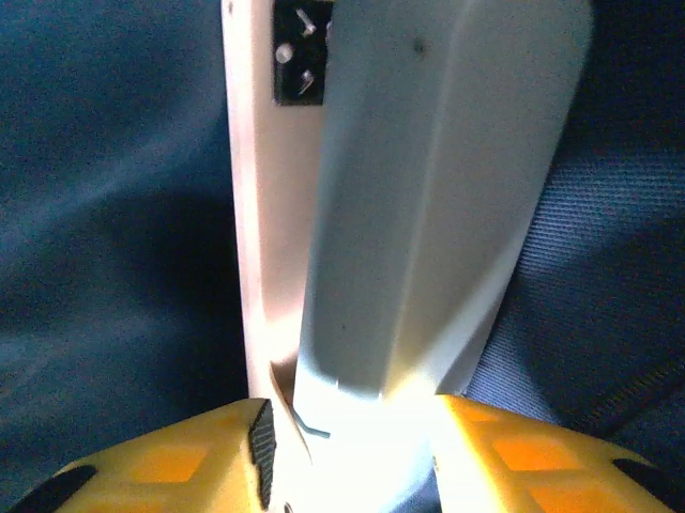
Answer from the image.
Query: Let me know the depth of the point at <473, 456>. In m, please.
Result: 0.064 m
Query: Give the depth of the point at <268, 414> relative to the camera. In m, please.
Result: 0.086 m
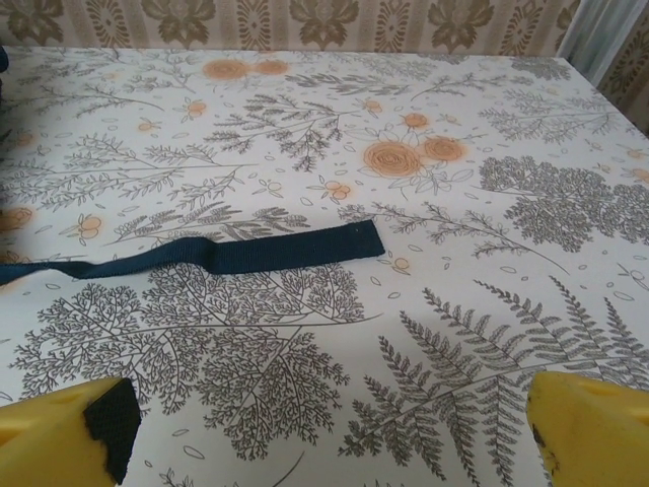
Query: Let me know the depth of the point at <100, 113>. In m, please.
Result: 0.296 m
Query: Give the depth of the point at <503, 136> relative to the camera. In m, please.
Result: 0.303 m
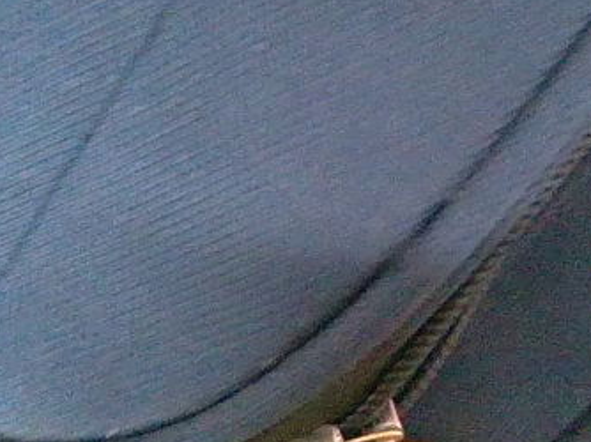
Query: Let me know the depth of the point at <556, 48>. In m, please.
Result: 0.068 m
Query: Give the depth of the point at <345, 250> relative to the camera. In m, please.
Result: 0.076 m
